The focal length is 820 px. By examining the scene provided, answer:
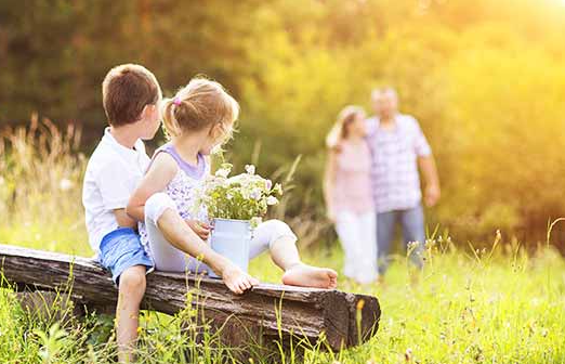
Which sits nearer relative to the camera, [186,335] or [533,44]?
[186,335]

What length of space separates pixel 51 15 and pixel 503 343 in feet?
37.1

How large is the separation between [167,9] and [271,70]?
248 centimetres

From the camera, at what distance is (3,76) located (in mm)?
13474

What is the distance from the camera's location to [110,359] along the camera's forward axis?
3.61 metres

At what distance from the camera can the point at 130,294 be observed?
11.4ft

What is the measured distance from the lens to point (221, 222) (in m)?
3.51

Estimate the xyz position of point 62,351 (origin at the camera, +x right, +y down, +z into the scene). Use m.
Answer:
(-0.91, 0.70, 3.40)

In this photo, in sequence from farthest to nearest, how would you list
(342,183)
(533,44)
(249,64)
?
(533,44) → (249,64) → (342,183)

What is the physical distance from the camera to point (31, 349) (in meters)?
3.53

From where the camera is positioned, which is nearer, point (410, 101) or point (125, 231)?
point (125, 231)

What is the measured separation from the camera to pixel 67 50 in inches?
525

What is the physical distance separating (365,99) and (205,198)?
32.9 ft

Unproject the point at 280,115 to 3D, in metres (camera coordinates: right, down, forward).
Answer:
(-0.03, -1.10, 13.53)

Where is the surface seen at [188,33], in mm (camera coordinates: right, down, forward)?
(-1657, -2634, 14524)

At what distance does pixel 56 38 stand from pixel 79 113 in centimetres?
131

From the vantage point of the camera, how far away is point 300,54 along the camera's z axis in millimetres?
15654

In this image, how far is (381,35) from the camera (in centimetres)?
2205

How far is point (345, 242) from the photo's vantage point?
7.83m

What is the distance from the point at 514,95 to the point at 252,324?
10.6 metres

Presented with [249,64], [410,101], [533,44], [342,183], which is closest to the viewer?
[342,183]

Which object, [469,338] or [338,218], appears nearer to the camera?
[469,338]

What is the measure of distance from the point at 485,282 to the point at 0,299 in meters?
2.72
